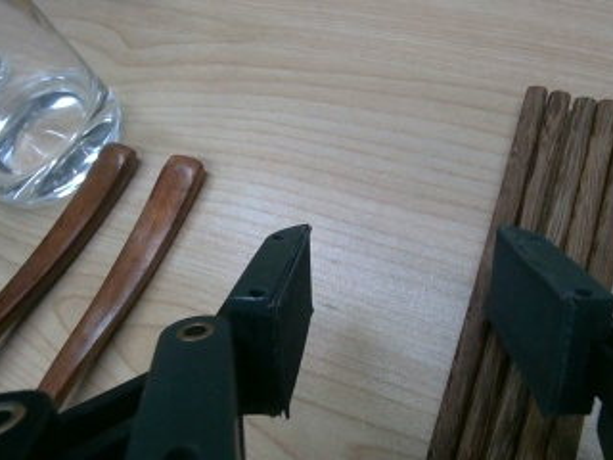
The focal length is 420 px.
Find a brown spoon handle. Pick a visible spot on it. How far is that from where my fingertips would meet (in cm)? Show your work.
Where the fingertips would meet: at (399, 254), depth ≈ 11.2 cm
Brown spoon handle: at (87, 209), depth ≈ 15.5 cm
Forward = object depth - fingertip depth = 15.5 - 11.2 = 4.3 cm
Right of the fingertips ≈ -11.4 cm
Down from the fingertips ≈ -1.4 cm
Distance = √(forward² + right² + down²) = √(4.3² + (-11.4)² + (-1.4)²) = 12.3 cm
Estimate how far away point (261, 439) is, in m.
0.116
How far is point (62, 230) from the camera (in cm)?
15.2
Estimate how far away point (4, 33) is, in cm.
14.2
